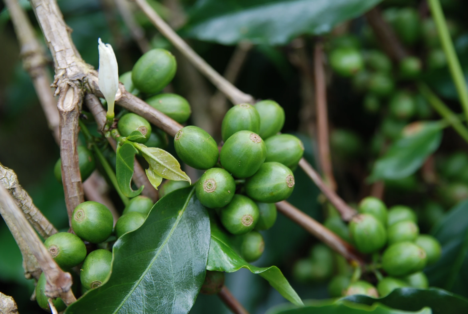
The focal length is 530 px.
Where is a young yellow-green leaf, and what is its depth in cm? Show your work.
Location: (163, 163)
Endpoints: (134, 143), (191, 183)
Apparent size = sqrt((191 - 134)^2 + (183 - 143)^2) = 70 px
Actual size: about 2.0 cm
Depth = focal length * actual size / apparent size = 530 * 2.0 / 70 = 15.1 cm
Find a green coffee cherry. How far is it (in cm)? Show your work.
Location: (270, 183)
Endpoints: (245, 191), (293, 176)
Apparent size = sqrt((293 - 245)^2 + (191 - 176)^2) = 50 px
Actual size: about 1.5 cm
Depth = focal length * actual size / apparent size = 530 * 1.5 / 50 = 15.9 cm
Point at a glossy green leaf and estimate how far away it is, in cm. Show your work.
Location: (237, 262)
Endpoints: (210, 243), (302, 302)
Apparent size = sqrt((302 - 210)^2 + (302 - 243)^2) = 109 px
Actual size: about 3.2 cm
Depth = focal length * actual size / apparent size = 530 * 3.2 / 109 = 15.6 cm
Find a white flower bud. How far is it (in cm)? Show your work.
Location: (107, 75)
Endpoints: (100, 39), (111, 117)
Apparent size = sqrt((111 - 100)^2 + (117 - 39)^2) = 79 px
Actual size: about 2.3 cm
Depth = focal length * actual size / apparent size = 530 * 2.3 / 79 = 15.4 cm
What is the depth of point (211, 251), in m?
0.15
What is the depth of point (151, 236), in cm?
15.1
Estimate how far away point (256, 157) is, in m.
0.15
